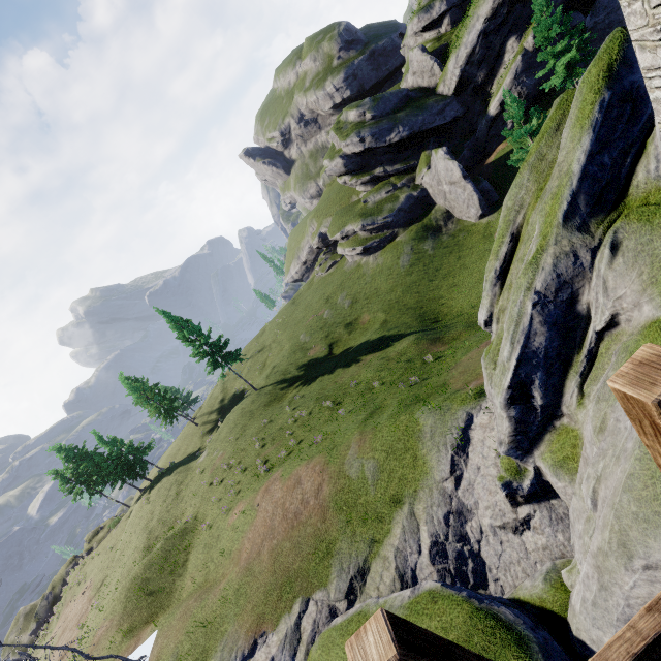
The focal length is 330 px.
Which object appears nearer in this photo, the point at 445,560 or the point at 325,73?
the point at 445,560

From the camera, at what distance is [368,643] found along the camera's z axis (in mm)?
933

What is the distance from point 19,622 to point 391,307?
7827 centimetres

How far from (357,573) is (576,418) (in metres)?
11.7

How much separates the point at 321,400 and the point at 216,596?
15.5 meters

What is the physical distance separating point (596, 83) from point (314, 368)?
3343 cm

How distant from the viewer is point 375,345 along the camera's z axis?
33.5 meters

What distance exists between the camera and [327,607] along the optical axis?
14.7 meters

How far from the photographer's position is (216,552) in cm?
2308

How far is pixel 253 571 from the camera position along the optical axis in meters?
18.1

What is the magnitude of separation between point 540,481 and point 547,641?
407 centimetres

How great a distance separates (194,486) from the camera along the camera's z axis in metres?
34.1

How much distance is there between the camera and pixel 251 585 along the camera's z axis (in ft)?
57.6

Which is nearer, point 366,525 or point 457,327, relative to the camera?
point 366,525

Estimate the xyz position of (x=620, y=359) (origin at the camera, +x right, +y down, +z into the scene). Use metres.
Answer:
(6.36, 0.65, 7.25)

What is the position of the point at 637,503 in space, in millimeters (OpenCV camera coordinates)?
(5273, 2969, 5672)

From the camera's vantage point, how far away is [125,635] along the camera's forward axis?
864 inches

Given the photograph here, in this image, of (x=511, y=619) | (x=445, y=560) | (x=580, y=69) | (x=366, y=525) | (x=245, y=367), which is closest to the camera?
(x=511, y=619)

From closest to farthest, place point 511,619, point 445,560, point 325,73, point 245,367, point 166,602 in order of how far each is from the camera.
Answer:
point 511,619 → point 445,560 → point 166,602 → point 245,367 → point 325,73

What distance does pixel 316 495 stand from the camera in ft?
61.1

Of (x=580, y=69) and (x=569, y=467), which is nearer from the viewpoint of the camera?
(x=569, y=467)

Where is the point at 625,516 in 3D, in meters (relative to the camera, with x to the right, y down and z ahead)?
(5.25, 3.32, 5.88)

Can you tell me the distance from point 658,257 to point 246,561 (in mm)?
22468
